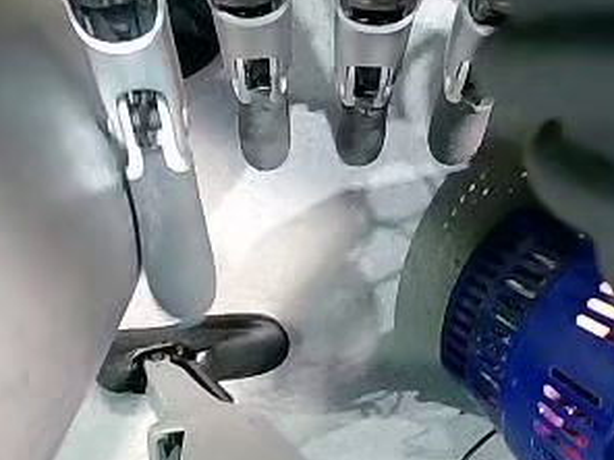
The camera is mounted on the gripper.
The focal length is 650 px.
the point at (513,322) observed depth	59 cm.
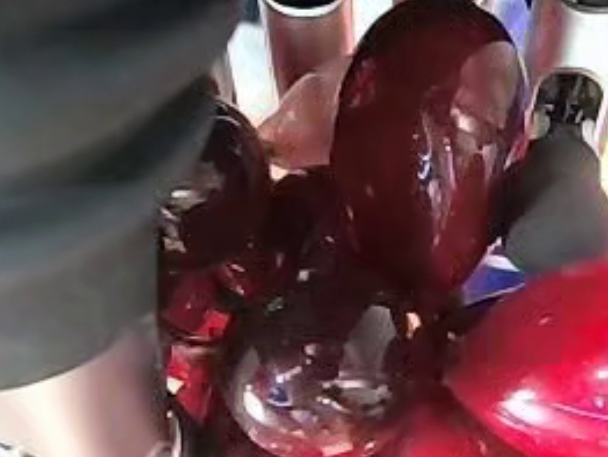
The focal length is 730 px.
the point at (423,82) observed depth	8 cm.
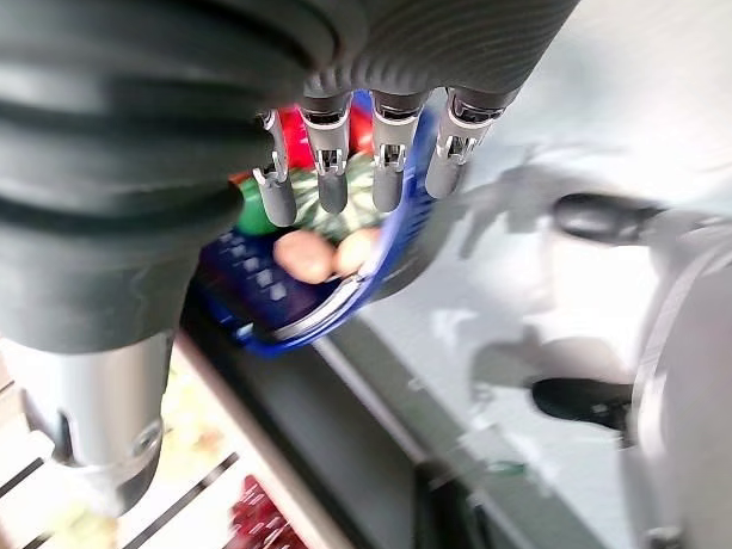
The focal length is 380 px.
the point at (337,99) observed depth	13 cm.
